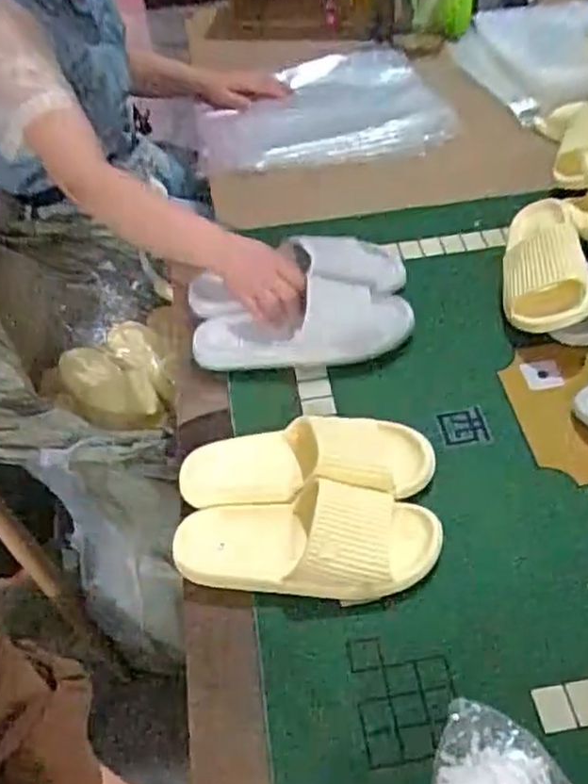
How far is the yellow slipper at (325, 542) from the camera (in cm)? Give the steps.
Edge pixels: (180, 523), (440, 555)
Real size across the view ≈ 26.2 cm
Size in pixels = √((440 − 180)² + (555 − 523)²) = 262 px
Focal length ≈ 740 px
Distance from the camera = focal length × real size / size in pixels = 740 × 26.2 / 262 = 74.0 cm
